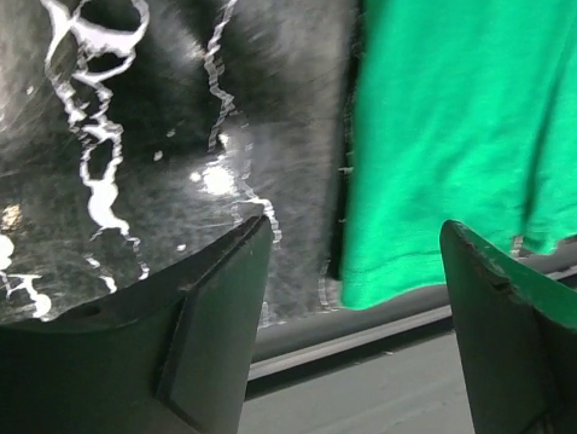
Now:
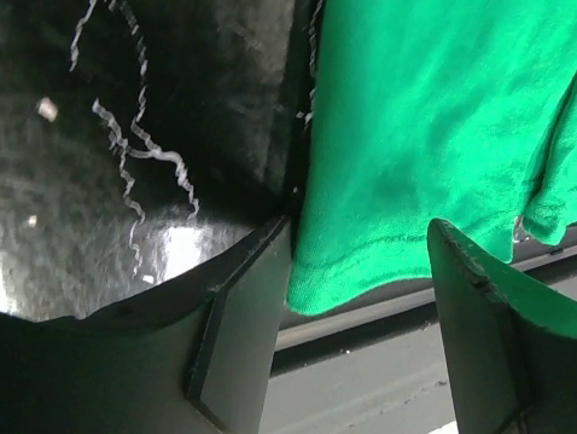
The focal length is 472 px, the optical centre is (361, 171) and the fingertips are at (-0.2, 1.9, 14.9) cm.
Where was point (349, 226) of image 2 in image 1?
[381, 243]
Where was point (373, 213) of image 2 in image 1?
[398, 234]
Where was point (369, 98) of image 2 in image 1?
[388, 153]
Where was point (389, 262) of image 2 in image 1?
[414, 272]
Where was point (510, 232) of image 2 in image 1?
[510, 246]
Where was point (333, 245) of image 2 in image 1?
[370, 256]
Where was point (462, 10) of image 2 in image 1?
[447, 91]
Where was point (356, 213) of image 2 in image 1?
[385, 233]
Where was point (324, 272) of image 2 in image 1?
[365, 277]
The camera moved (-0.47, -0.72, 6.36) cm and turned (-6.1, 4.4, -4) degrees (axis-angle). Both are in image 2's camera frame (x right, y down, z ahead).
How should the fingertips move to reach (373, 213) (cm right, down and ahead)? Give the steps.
Same point in image 1: (398, 234)
Lens distortion: small
Without the rotation = (398, 234) rotated by (6.1, -4.4, 4) degrees = (359, 184)
Shift in y = 184 − 213 = -29 px
Pixels from centre = 184 − 171 = 13 px
Depth = (focal length × move down − pixels from centre × move ahead) ÷ shift = (472 × (-0.72) − 13 × 6.36) ÷ (-29) = (-339.84 − 82.68) ÷ (-29) = -422.52 ÷ (-29) = 14.6 cm
Right of the camera = (x − centre x) × depth ÷ focal length = (373 − 361) × 14.6 ÷ 472 = 0.4 cm
Down from the camera = (y − centre y) × depth ÷ focal length = (213 − 171) × 14.6 ÷ 472 = 1.3 cm
From the fingertips = (right, down, depth) − fingertips = (0.4, 1.3, 14.6) − (-0.2, 1.9, 14.9) = (0.6, -0.6, -0.3) cm
Is that point where the fingertips would close? yes
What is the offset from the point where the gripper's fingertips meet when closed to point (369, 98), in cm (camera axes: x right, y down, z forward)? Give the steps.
Same point in image 1: (388, 153)
Lens distortion: small, but there's too little parallax to triangulate reliably
Depth ≈ 13.0 cm
Right of the camera = (x − centre x) × depth ÷ focal length = (369 − 361) × 13.0 ÷ 472 = 0.2 cm
Down from the camera = (y − centre y) × depth ÷ focal length = (98 − 171) × 13.0 ÷ 472 = -2.0 cm
From the fingertips = (right, down, depth) − fingertips = (0.2, -2.0, 13.0) − (-0.2, 1.9, 14.9) = (0.4, -3.9, -1.9) cm
Is that point where the fingertips would close? no
